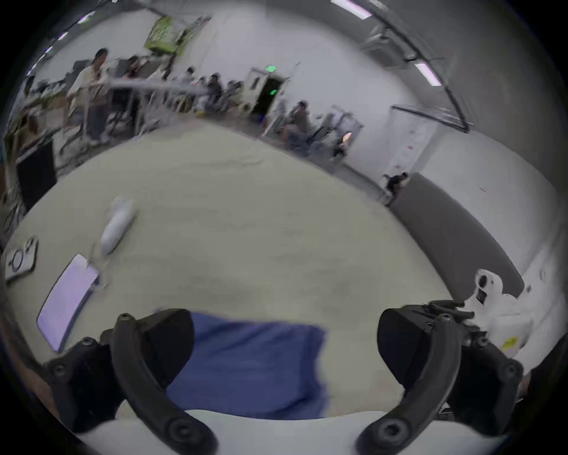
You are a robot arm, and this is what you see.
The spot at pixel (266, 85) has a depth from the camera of 4857 mm.
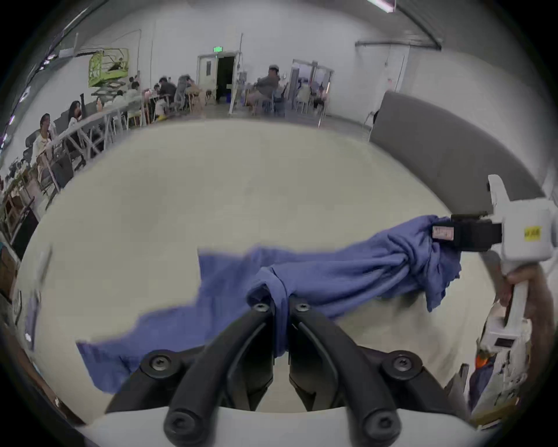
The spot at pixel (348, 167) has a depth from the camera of 619 mm.
